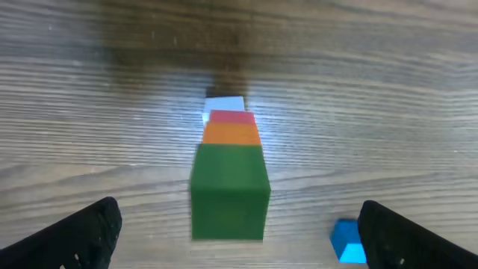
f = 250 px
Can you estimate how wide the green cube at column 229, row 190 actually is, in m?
I'd estimate 0.026 meters.
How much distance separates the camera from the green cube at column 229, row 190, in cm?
Around 7.9 centimeters.
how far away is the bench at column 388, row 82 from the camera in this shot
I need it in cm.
16.9 centimeters, roughly.
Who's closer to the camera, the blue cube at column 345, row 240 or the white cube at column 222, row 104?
It's the white cube.
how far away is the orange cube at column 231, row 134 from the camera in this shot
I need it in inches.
Somewhere near 4.2 inches.
